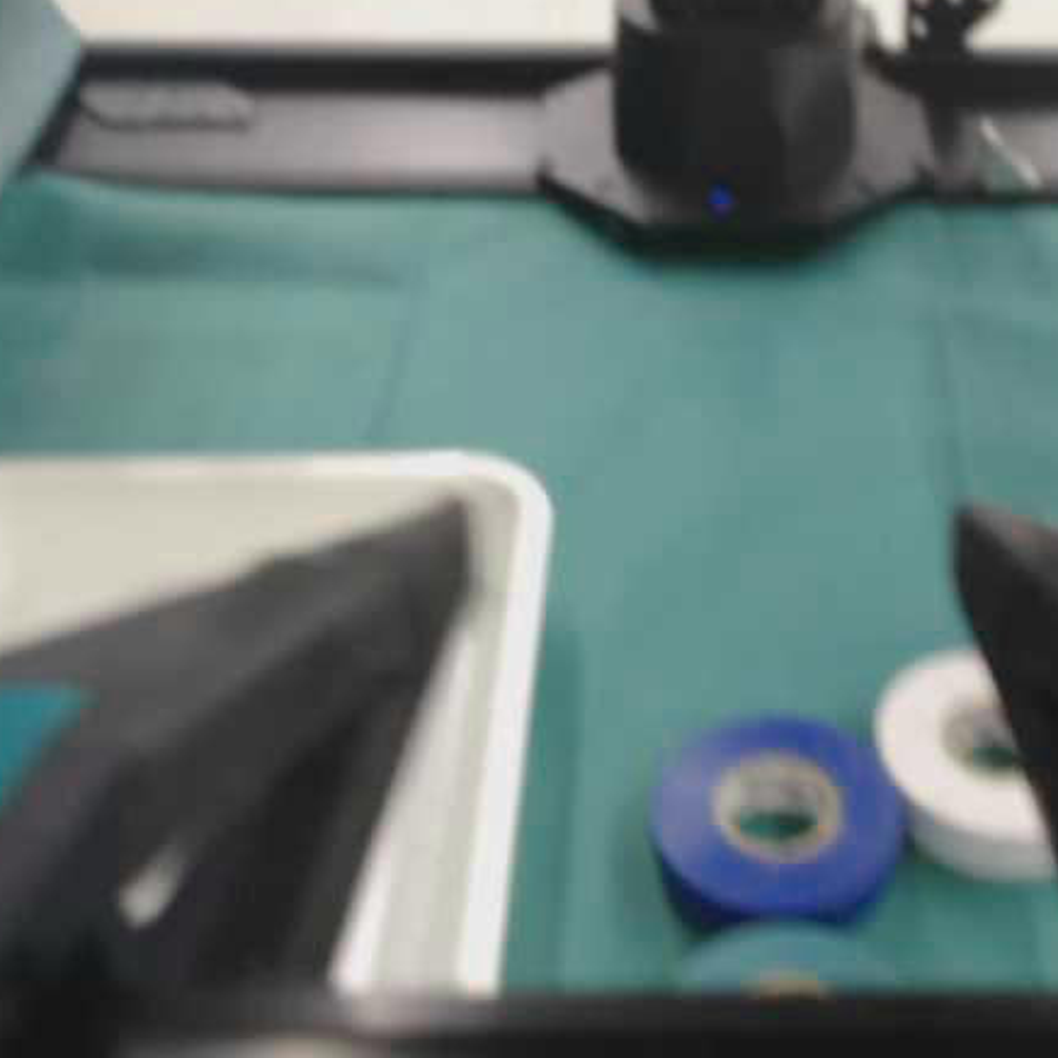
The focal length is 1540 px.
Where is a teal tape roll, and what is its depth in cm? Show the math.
Pixel: (765, 959)
Edge pixels: (690, 960), (882, 960)
Size in pixels = 882 - 690 = 192 px
Real size: about 5.3 cm
Depth = focal length * real size / size in pixels = 1540 * 5.3 / 192 = 42.5 cm
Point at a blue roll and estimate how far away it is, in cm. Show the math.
Pixel: (780, 821)
Edge pixels: (653, 823), (903, 818)
Size in pixels = sqrt((903 - 653)^2 + (823 - 818)^2) = 250 px
Real size: about 7.5 cm
Depth = focal length * real size / size in pixels = 1540 * 7.5 / 250 = 46.2 cm
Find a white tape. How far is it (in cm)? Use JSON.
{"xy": [942, 729], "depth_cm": 49.4}
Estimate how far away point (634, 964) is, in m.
0.443
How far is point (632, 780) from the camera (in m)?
0.497
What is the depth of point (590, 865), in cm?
47.0
